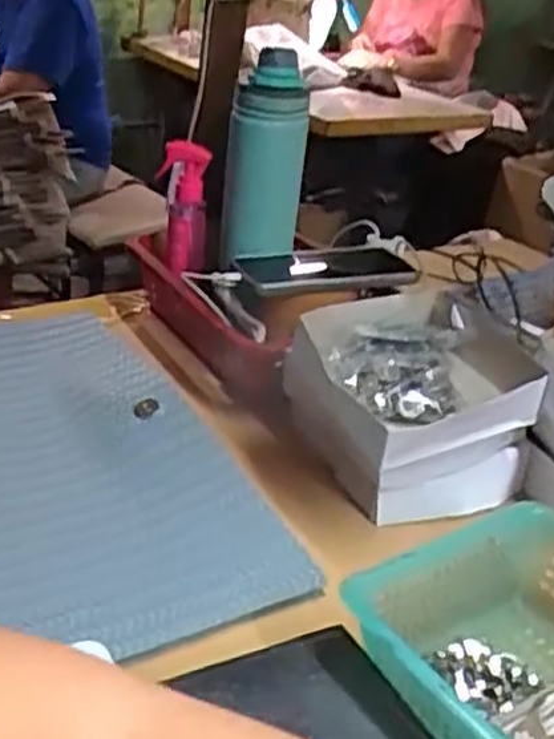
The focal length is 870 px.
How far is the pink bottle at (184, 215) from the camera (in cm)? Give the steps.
Edge pixels: (186, 139), (176, 274)
Real size ≈ 13.4 cm
Size in pixels = √((186 - 176)² + (274 - 139)²) = 135 px
Depth = focal length × real size / size in pixels = 870 × 13.4 / 135 = 86.4 cm
